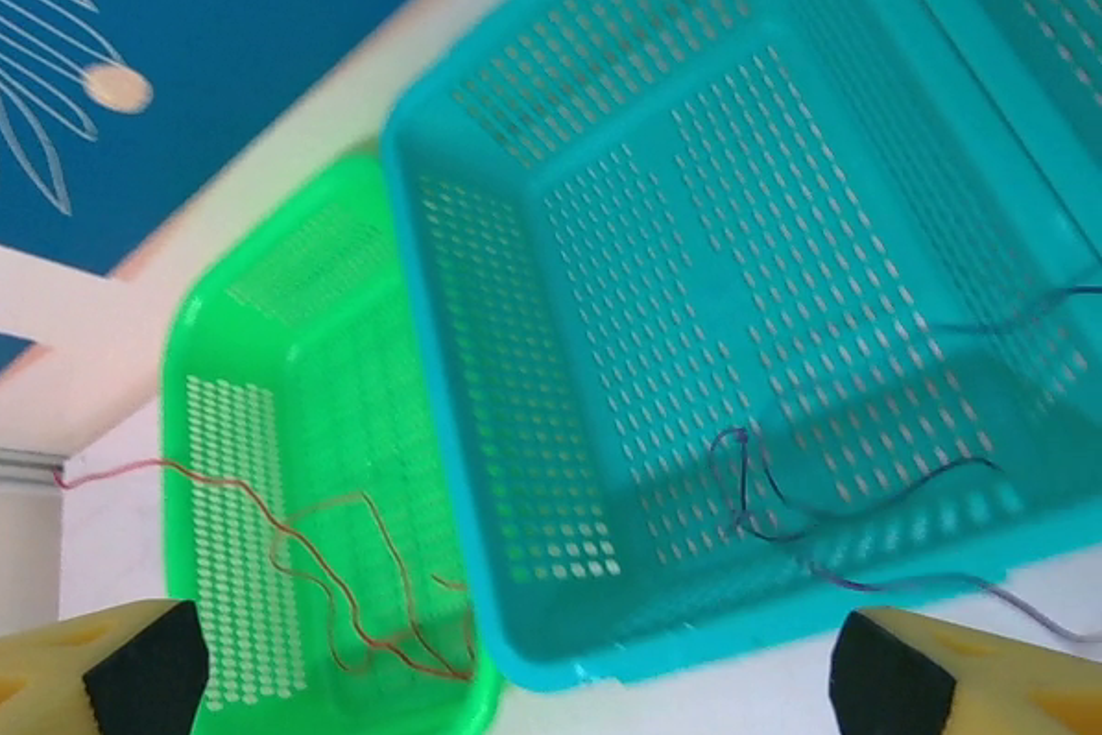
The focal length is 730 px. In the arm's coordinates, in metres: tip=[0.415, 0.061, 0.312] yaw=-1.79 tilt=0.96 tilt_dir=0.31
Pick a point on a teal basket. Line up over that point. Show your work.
Teal basket: at (706, 183)
Where the gripper would land: (898, 623)
Gap right in the image: about -0.064 m
Gap up in the image: about 0.241 m
Image right, in the arm's axes = (cos(yaw), sin(yaw)) = (cos(-1.79), sin(-1.79)) = (-0.217, -0.976)
Image up, in the arm's axes = (-sin(yaw), cos(yaw)) = (0.976, -0.217)
Move = gap right * image right + gap up * image up = -0.064 * (-0.217, -0.976) + 0.241 * (0.976, -0.217) = (0.249, 0.010) m
Goal = tip + move = (0.415, 0.061) + (0.249, 0.010) = (0.664, 0.071) m
Length of the move = sqrt(0.249^2 + 0.010^2) = 0.249 m
Lined up before moving (within 0.02 m)? 0.249 >= 0.02, so no
